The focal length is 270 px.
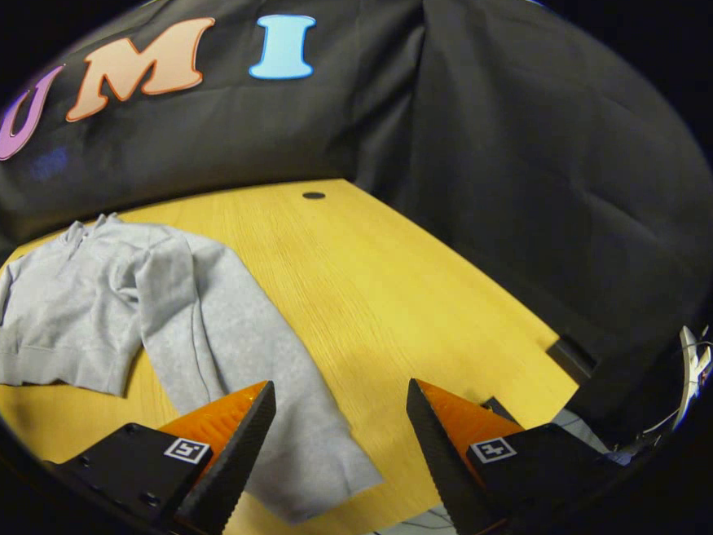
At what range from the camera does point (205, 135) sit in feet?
1.587

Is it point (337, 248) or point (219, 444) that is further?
point (337, 248)

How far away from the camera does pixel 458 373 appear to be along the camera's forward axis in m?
0.216

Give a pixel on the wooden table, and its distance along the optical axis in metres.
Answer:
(393,285), 0.329 metres

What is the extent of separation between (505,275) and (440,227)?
0.261m

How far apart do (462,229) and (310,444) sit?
28.67 inches

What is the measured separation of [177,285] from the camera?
22.1 centimetres

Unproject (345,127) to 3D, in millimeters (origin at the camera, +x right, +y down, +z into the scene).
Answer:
(-27, -450, 646)

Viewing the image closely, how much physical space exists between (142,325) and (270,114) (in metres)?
0.612

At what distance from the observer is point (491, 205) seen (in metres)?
0.635

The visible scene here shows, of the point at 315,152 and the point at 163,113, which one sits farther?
the point at 315,152

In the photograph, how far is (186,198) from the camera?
1.811 feet

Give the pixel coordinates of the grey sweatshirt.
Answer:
(67,308)

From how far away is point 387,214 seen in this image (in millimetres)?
533

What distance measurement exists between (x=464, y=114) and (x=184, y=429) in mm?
864

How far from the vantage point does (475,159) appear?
62.2 centimetres

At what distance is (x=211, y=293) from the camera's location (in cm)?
25.7

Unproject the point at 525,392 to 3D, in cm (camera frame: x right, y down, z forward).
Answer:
(17.1, 13.8, 19.2)

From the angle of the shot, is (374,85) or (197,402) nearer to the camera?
(197,402)
